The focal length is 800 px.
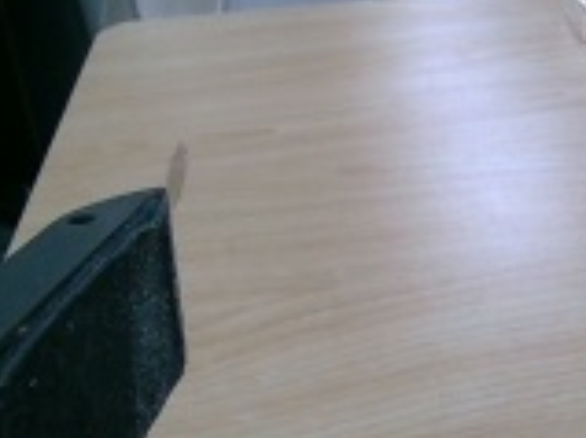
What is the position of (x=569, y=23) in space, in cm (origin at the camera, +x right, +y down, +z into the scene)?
(20.2, -14.4, 56.2)

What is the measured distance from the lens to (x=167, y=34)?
0.643 meters

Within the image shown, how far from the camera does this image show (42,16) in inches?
63.16

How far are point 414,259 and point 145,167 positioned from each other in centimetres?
18.1

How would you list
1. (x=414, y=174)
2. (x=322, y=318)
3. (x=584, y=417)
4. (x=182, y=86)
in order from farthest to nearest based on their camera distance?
(x=182, y=86) > (x=414, y=174) > (x=322, y=318) > (x=584, y=417)

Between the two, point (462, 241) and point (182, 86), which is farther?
point (182, 86)

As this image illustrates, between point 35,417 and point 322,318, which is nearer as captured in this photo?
point 35,417

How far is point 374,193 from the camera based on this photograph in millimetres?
422

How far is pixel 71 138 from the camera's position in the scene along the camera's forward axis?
1.709 feet

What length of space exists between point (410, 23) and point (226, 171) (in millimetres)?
220

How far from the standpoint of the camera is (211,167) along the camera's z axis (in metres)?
0.467

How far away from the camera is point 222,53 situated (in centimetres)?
59.9

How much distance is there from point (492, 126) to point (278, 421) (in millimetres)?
236

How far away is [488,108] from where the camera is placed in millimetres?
478

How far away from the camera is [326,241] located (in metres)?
0.394

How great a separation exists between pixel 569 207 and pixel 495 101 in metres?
0.122

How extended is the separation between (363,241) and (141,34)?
0.336 m

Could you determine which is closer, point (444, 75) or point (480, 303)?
point (480, 303)

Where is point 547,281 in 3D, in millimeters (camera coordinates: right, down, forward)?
(113, 28, 344)

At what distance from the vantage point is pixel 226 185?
17.72 inches

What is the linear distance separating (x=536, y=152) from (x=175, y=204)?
197 mm

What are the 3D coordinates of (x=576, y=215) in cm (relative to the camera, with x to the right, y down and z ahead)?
(14.0, -0.2, 37.8)

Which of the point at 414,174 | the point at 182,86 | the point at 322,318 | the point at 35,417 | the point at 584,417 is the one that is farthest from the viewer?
the point at 182,86
